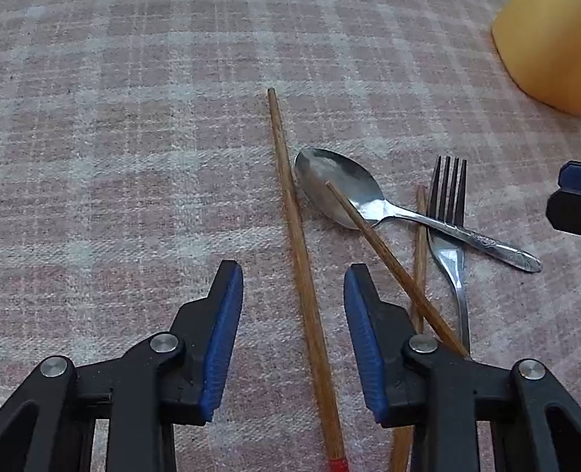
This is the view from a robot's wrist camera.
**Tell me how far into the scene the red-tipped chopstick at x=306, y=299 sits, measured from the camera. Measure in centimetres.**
15.3

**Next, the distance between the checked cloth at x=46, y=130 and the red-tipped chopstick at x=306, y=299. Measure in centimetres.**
14.3

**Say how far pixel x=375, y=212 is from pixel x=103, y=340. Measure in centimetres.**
13.0

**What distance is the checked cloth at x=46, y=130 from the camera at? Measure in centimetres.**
14.6

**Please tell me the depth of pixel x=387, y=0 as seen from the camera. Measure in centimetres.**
23.5

